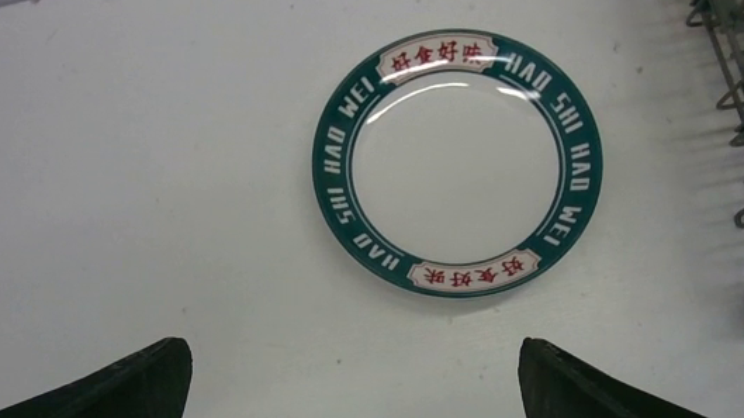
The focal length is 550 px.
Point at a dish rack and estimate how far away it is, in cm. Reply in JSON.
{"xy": [733, 21], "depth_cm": 34.8}
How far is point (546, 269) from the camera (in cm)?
36.8
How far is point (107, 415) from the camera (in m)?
0.105
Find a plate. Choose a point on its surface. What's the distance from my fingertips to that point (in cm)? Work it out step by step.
Where the fingertips would meet: at (352, 350), depth ≈ 14.9 cm
Plate: at (459, 142), depth ≈ 40.6 cm
Ahead = object depth − fingertip depth = 40.6 − 14.9 = 25.7 cm
Right of the fingertips ≈ 6.9 cm
Down from the fingertips ≈ -12.5 cm
Straight-line distance = √(ahead² + right² + down²) = √(25.7² + 6.9² + (-12.5)²) = 29.4 cm
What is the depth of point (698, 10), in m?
0.376
